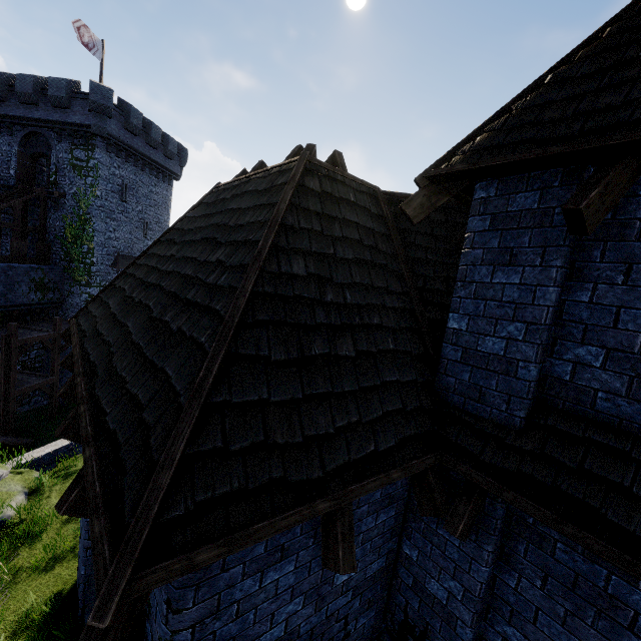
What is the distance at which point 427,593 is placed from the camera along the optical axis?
383 centimetres

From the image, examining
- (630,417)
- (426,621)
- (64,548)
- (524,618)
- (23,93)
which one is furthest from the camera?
(23,93)

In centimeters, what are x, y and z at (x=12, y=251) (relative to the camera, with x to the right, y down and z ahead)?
(-2056, -458, 2139)

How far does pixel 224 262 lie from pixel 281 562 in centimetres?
301

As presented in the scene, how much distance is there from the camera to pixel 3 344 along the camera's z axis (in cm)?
1783

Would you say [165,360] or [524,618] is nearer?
[165,360]

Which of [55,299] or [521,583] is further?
[55,299]

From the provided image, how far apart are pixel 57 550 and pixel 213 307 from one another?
954cm

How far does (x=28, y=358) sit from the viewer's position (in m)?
23.3

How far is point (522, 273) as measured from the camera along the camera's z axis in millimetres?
3176

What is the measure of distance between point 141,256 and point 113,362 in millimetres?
3731

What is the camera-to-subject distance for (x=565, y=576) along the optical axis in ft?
9.80

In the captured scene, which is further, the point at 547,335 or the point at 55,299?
the point at 55,299

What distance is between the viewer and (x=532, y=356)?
10.1 ft

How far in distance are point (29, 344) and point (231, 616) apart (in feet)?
77.2

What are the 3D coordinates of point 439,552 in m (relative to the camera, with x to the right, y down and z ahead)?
(1.38, 2.70, 3.73)

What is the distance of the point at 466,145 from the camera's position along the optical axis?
3566mm

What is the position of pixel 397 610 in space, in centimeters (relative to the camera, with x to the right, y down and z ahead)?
(99, 375, 414)

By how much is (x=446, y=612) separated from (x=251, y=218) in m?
5.04

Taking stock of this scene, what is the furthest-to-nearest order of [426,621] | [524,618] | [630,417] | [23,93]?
[23,93] > [426,621] > [524,618] > [630,417]

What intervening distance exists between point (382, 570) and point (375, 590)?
27cm

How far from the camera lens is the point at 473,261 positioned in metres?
3.56

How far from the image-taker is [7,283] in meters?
20.5
